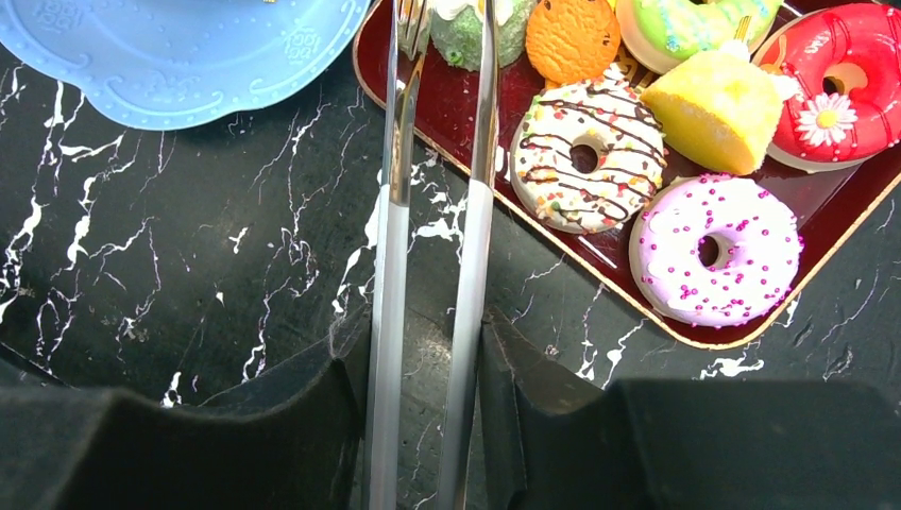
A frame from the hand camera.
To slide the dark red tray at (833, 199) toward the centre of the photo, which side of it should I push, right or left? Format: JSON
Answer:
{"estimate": "right"}
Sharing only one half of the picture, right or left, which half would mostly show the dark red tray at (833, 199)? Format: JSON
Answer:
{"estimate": "right"}
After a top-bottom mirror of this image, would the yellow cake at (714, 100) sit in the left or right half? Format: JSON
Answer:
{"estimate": "right"}
